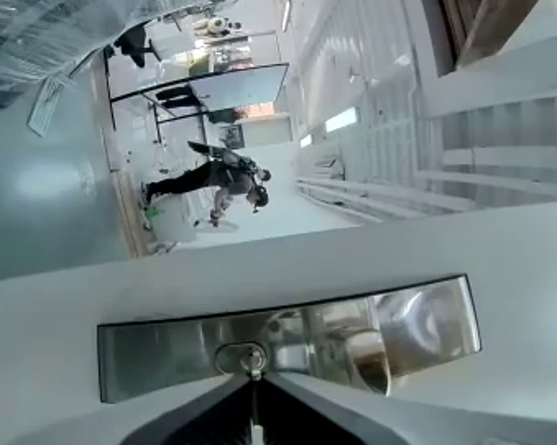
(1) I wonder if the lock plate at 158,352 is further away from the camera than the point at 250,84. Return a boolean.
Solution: False
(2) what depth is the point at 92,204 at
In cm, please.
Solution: ~132 centimeters
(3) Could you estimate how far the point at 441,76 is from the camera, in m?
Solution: ~1.49 meters
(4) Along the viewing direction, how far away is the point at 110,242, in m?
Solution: ~1.48 meters
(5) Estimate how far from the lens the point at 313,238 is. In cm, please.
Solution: ~20 centimeters
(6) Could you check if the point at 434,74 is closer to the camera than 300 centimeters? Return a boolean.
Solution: True
